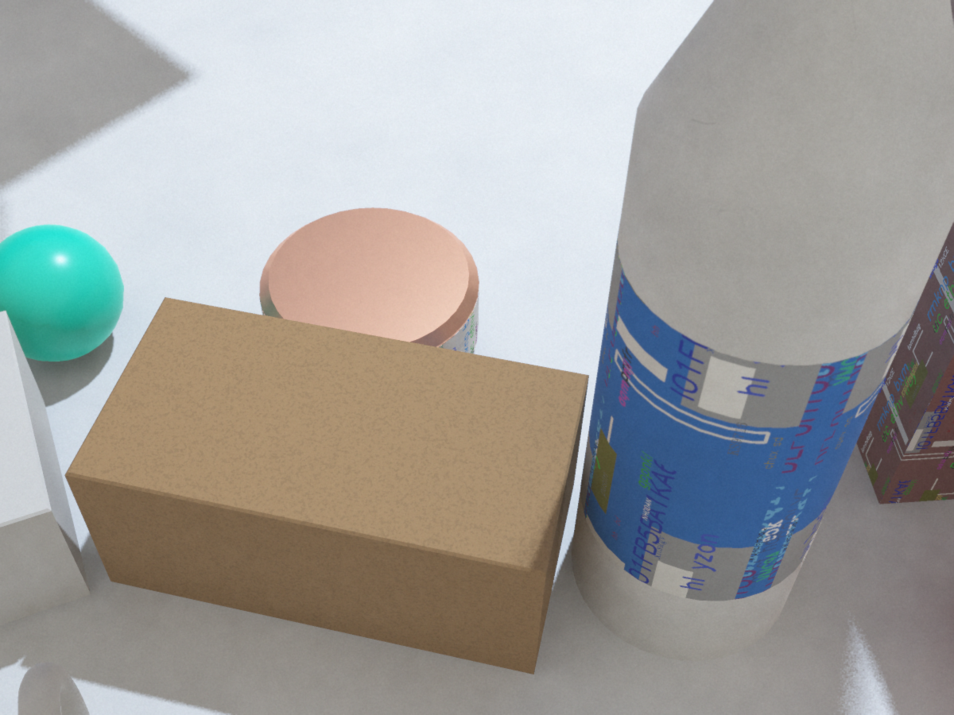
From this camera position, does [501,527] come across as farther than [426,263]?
No

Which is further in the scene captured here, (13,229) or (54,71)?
(54,71)

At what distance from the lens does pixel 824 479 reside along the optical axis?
0.316m

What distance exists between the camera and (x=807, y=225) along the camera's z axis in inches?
9.44

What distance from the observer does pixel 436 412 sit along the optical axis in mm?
367

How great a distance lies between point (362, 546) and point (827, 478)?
0.133m

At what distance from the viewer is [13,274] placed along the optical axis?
42.4cm

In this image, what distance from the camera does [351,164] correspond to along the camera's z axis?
544 mm

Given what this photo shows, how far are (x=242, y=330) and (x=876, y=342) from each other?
0.680ft

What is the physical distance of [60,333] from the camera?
43.1 cm

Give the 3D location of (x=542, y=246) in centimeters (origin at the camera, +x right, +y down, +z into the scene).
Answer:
(2.9, -4.9, 51.0)

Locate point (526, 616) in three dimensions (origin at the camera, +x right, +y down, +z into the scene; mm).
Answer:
(15, 78, 350)

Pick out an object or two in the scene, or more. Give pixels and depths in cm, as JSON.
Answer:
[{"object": "ball", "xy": [59, 291], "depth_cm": 42.6}]

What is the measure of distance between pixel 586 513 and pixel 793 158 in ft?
0.538

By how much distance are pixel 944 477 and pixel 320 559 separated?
0.223 m

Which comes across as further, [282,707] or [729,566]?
[282,707]

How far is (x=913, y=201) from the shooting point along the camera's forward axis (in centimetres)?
24.1

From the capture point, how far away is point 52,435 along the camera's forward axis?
43.6cm
